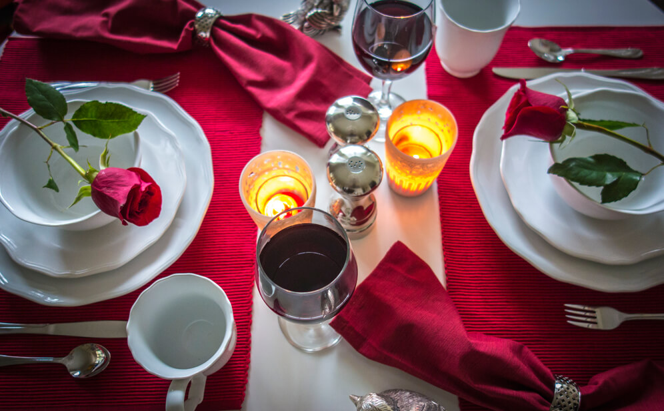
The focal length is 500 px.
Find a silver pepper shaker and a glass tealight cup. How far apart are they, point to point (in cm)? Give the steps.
Silver pepper shaker: pixel (354, 187), depth ≈ 46.5 cm
Glass tealight cup: pixel (418, 145), depth ≈ 55.7 cm
Gap across the image ≈ 9.1 cm
Depth gap = 55.7 − 46.5 = 9.2 cm
Distance = √(gap across the image² + depth gap²) = √(9.1² + 9.2²) = 12.9 cm
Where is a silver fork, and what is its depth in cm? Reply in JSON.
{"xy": [141, 83], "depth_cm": 59.5}
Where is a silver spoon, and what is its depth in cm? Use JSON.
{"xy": [560, 53], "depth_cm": 62.3}
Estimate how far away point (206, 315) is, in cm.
48.1
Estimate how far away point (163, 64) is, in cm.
63.4
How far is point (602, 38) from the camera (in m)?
0.641
